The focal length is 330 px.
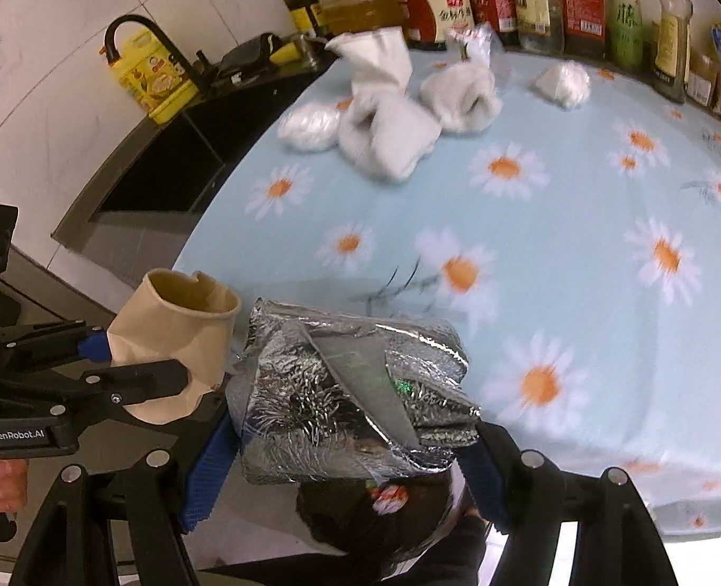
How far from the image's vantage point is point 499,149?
22.0 cm

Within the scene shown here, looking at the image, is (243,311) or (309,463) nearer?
(309,463)

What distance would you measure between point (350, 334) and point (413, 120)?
0.567 ft

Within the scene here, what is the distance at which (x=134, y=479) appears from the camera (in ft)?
0.180

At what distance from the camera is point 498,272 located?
17.3cm

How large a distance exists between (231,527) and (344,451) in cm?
124.1

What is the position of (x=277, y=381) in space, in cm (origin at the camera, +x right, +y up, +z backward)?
(-2.3, -2.5, -8.8)

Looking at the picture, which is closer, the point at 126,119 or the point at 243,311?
the point at 243,311

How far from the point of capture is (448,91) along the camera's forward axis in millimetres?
214

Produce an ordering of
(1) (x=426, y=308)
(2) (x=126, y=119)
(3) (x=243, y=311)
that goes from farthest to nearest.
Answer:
(2) (x=126, y=119)
(3) (x=243, y=311)
(1) (x=426, y=308)

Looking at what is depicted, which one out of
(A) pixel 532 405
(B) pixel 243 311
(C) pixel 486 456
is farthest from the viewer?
(B) pixel 243 311

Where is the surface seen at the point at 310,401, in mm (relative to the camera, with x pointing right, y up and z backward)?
(-14, -30, -85)

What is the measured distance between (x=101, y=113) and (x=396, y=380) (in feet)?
2.621

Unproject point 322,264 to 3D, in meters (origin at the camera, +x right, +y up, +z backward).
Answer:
(-0.025, 0.019, -0.212)

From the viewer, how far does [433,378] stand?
0.086 meters

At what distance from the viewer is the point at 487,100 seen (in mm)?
187

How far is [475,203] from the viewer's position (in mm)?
201

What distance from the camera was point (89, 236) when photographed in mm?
422

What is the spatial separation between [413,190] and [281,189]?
0.116 m

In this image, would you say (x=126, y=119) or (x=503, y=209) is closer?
(x=503, y=209)

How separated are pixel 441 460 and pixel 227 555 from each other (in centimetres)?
130.0

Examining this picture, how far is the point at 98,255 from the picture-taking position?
36.6 centimetres

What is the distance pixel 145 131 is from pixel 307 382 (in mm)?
763
